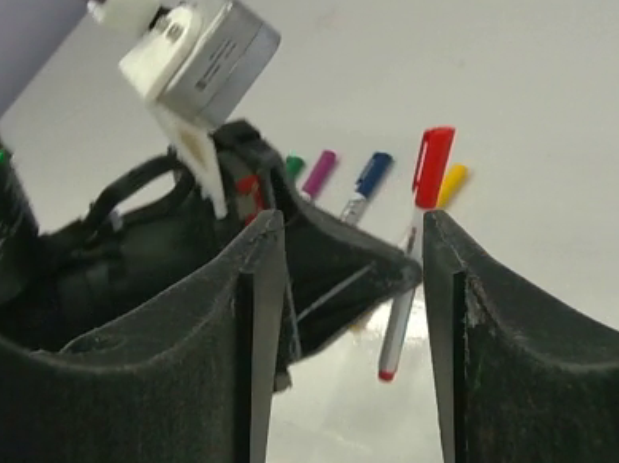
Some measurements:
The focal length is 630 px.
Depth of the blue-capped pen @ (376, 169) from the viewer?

About 48.7 centimetres.

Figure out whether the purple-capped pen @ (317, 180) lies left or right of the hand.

Left.

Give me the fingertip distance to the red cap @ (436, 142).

About 16.2 centimetres.

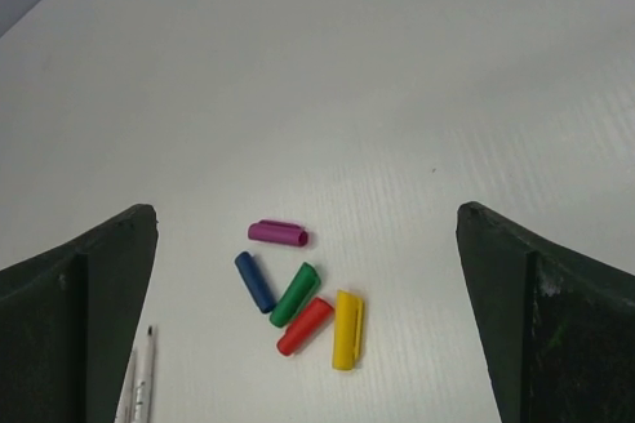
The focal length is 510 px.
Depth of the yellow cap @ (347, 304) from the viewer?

About 27.6 centimetres.

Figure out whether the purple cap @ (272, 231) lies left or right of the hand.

Left.

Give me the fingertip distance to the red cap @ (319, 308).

About 15.3 centimetres.

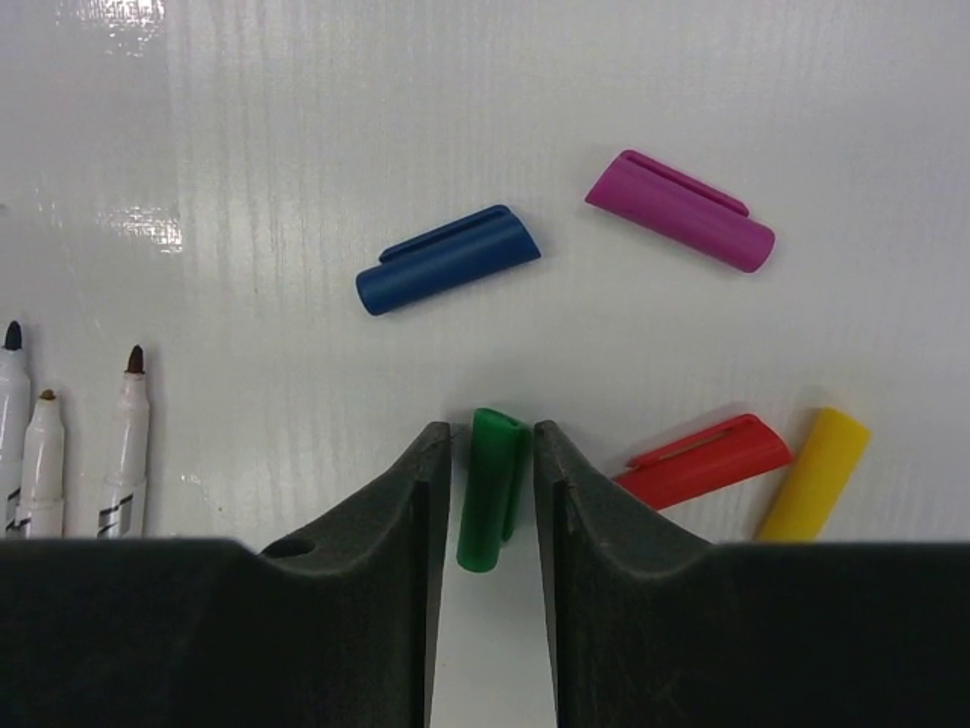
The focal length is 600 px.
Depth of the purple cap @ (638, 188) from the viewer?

About 12.6 centimetres.

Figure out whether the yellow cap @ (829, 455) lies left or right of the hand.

Right.

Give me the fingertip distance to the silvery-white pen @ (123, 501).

About 9.5 centimetres.

